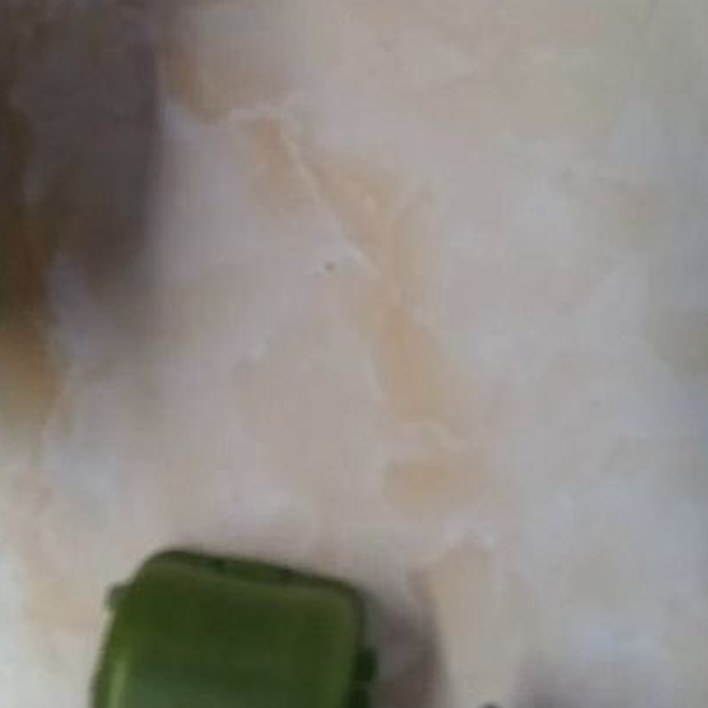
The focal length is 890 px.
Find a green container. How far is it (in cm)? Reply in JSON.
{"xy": [214, 637], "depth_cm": 9.1}
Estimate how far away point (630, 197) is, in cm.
11.5
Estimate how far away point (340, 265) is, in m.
0.117
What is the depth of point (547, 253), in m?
0.115
